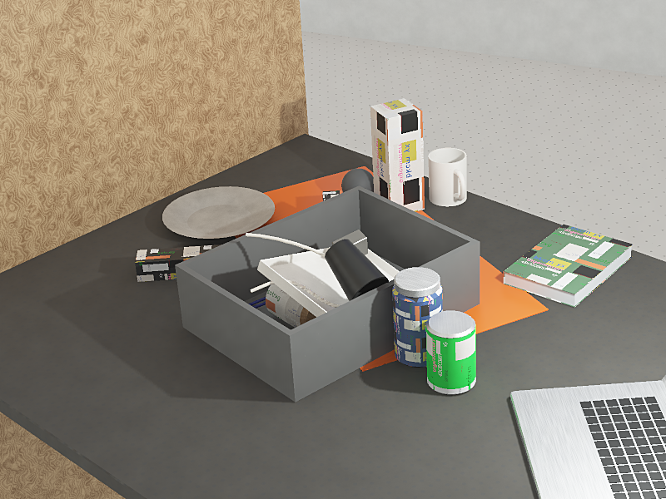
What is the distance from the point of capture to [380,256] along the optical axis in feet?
7.683

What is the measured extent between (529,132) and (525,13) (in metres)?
0.754

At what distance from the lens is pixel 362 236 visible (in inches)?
86.26

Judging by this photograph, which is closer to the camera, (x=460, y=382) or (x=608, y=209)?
(x=460, y=382)

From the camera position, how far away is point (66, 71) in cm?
234.1

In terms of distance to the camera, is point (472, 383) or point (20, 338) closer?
point (472, 383)

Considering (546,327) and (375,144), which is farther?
(375,144)

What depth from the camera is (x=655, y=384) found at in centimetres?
194.0

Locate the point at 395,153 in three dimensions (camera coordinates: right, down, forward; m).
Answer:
(0.117, -0.179, 2.415)

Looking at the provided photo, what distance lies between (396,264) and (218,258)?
34.0cm

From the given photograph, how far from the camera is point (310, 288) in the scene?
2.100 m

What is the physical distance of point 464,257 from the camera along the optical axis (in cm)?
211.7

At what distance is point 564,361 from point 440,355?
0.737ft

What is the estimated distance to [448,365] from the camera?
193.5 cm

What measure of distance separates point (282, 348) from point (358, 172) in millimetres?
652

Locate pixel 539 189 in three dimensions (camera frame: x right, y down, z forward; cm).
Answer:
(67.5, -19.7, 423.7)

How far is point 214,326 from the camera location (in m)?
2.086
